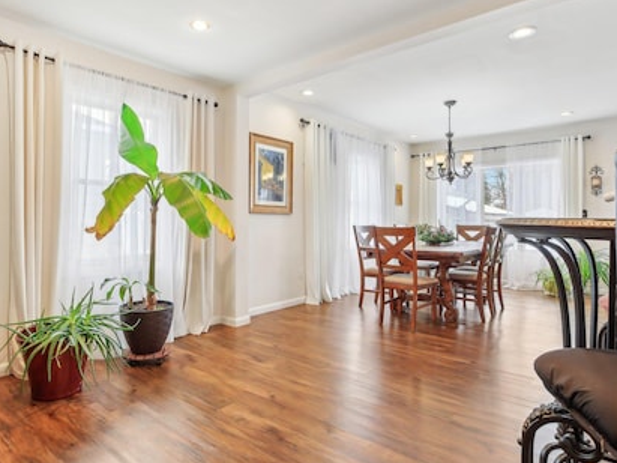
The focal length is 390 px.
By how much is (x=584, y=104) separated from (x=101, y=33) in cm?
530

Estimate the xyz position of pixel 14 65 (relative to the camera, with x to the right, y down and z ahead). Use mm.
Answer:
(-1962, -1104, 2359)

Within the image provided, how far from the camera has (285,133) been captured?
15.1ft

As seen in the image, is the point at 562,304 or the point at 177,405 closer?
the point at 562,304

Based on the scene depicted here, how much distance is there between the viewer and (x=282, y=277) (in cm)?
462

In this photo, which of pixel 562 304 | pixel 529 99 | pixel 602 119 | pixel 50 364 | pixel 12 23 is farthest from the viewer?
pixel 602 119

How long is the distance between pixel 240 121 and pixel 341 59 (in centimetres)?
124

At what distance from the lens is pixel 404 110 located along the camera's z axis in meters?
5.05

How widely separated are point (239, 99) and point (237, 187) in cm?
86

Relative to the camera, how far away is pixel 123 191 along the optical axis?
257 cm

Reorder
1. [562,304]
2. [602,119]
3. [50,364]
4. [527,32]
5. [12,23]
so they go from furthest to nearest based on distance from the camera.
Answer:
1. [602,119]
2. [527,32]
3. [12,23]
4. [50,364]
5. [562,304]

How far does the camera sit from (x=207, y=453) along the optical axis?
1.68 m

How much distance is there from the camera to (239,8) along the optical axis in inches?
95.0

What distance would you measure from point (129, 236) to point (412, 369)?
92.2 inches

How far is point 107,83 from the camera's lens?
9.40 feet

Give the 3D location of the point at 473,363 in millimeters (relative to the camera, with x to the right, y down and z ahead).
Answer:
(1166, 940, 2930)

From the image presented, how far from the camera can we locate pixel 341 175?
5273mm

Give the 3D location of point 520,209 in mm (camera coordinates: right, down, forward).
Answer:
(3220, -349, 6291)

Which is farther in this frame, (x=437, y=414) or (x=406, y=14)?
(x=406, y=14)

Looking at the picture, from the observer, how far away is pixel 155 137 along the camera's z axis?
3194 mm

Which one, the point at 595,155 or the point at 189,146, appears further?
the point at 595,155

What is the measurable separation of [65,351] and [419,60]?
350 centimetres

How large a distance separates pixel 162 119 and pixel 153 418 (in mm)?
2383
